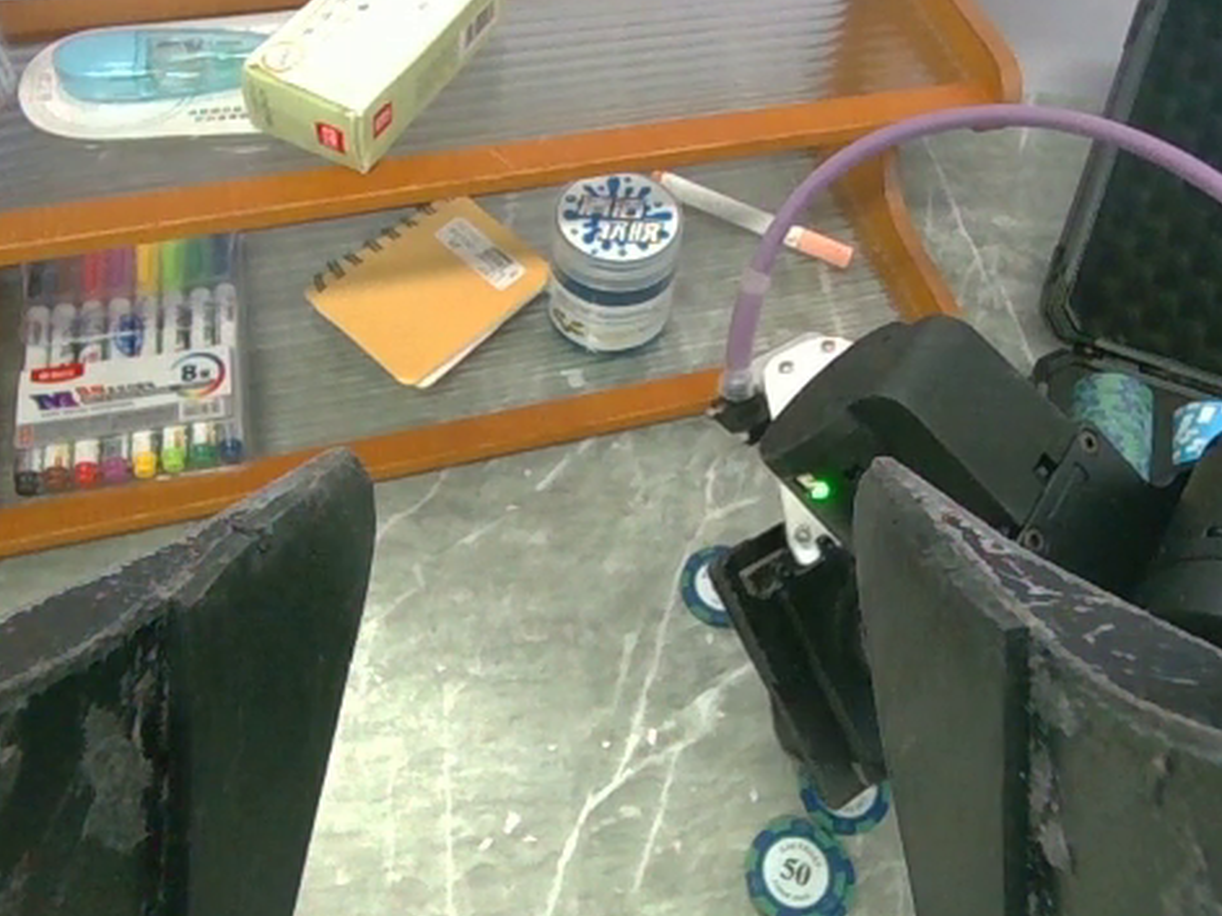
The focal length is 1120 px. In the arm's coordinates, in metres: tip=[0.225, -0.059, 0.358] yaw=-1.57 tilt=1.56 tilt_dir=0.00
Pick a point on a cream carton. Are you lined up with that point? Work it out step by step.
Cream carton: pixel (374, 48)
Spot straight below the gripper: (537, 855)
Gap right in the picture: about -0.088 m
Gap up in the picture: about 0.280 m
Picture right, in the arm's axes = (cos(yaw), sin(yaw)) = (cos(-1.57), sin(-1.57)) = (0.001, -1.000)
Picture up, in the arm's axes = (-sin(yaw), cos(yaw)) = (1.000, 0.001)
Move = gap right * picture right + gap up * picture up = -0.088 * (0.001, -1.000) + 0.280 * (1.000, 0.001) = (0.280, 0.088) m
Target = tip + move = (0.225, -0.059) + (0.280, 0.088) = (0.505, 0.029) m
Distance to move = sqrt(0.280^2 + 0.088^2) = 0.294 m
Lined up (within 0.02 m)? 0.294 >= 0.02, so no
